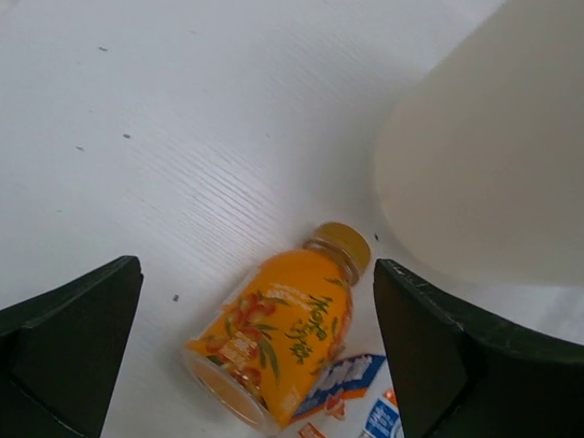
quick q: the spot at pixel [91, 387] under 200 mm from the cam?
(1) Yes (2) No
(1) Yes
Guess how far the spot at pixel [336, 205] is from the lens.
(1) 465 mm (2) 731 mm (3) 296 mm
(3) 296 mm
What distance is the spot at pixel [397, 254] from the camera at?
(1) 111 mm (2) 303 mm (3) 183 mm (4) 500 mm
(2) 303 mm
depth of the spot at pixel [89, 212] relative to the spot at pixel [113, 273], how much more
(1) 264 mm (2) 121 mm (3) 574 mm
(2) 121 mm
